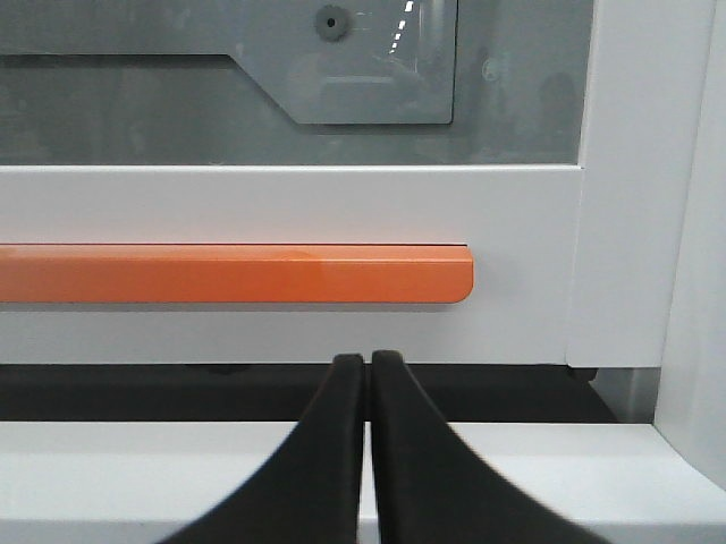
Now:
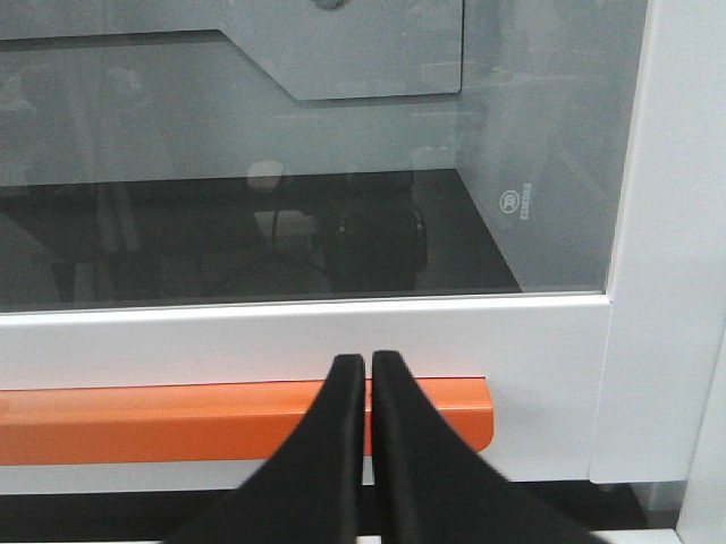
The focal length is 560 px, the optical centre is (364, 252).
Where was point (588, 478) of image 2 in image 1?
[565, 362]
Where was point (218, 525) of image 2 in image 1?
on the gripper
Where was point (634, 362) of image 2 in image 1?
[605, 229]
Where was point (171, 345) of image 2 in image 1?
[174, 204]
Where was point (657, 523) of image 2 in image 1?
[634, 422]
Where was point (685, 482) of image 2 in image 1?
[659, 369]
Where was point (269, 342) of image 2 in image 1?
[266, 205]
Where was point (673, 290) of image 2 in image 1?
[638, 153]
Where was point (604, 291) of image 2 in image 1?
[576, 160]
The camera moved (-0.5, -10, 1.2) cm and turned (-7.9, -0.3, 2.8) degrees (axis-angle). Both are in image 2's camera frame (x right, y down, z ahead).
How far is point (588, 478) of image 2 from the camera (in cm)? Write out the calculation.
In image 1: (565, 362)
Lens distortion: small
With the camera's turn undone = (565, 362) rotated by (7.9, 0.3, -2.8) degrees = (568, 274)
Shift in y = 274 - 478 = -204 px
Pixels from centre = 274 - 252 = 22 px
Depth = (focal length * move down - pixels from centre * move ahead) / shift = (560 * (-10) - 22 * 1.2) / (-204) = (-5600 - 26.4) / (-204) = -5626.4 / (-204) = 27.6 cm
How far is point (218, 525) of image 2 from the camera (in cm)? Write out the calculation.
In image 1: it moves with the camera, so can't triangulate
Depth by eye ≈ 6.1 cm
